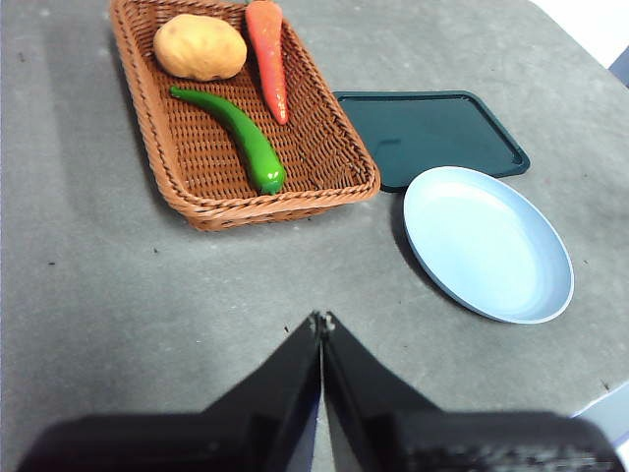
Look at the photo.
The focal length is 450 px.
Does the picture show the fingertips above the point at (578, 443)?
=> Yes
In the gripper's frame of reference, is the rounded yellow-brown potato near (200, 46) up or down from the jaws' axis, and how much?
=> 3.6 in up
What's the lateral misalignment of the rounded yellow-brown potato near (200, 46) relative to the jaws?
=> 4.7 in left
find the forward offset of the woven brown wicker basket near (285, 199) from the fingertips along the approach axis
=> 9.0 in
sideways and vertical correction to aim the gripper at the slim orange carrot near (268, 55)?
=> 2.2 in left, 3.4 in up
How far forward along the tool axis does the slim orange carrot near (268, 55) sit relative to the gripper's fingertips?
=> 15.8 in
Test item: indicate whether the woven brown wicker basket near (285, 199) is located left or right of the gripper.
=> Left
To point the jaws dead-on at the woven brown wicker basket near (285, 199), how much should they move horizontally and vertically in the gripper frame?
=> 1.1 in left, 1.0 in down
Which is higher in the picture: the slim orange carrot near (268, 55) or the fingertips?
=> The slim orange carrot near (268, 55)
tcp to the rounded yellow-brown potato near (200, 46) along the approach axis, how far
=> 14.4 in
